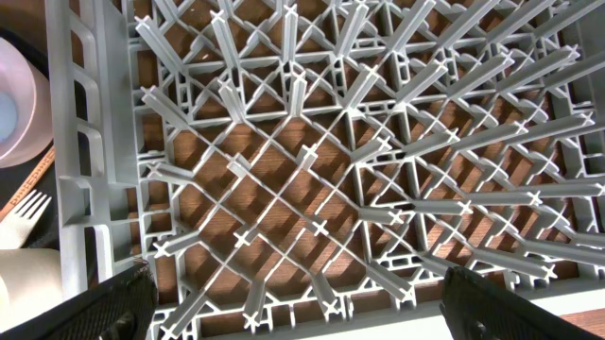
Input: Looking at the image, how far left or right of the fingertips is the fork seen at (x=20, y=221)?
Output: It comes to 10.0 inches left.
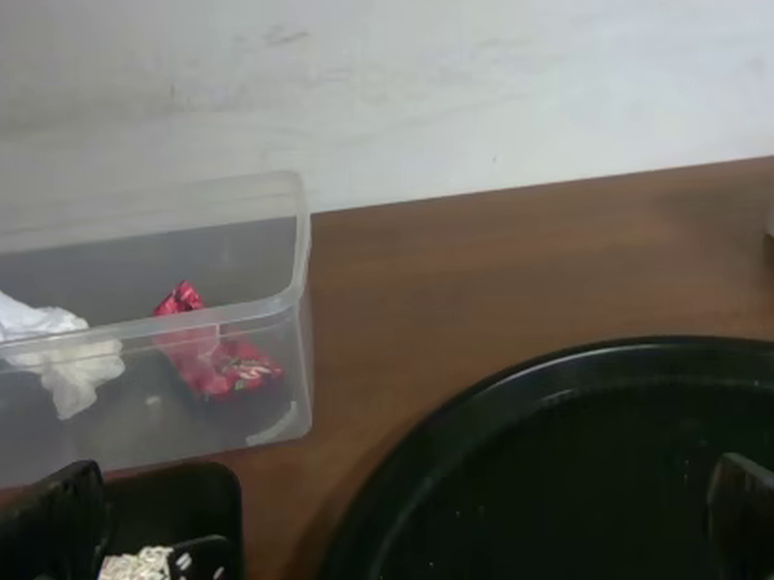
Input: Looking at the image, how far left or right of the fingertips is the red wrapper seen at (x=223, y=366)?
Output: It comes to 3.6 inches left.
